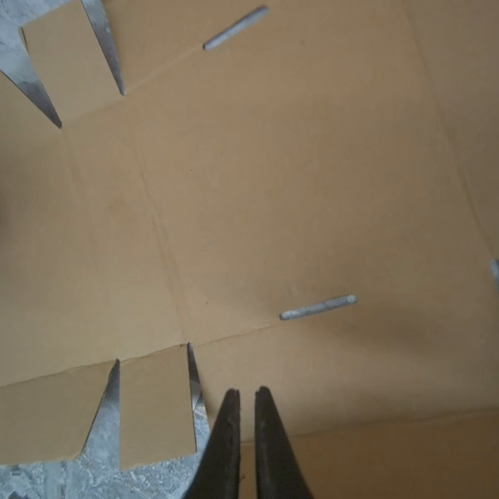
fingertip-to-cardboard seen at x=383, y=144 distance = 12.2 centimetres
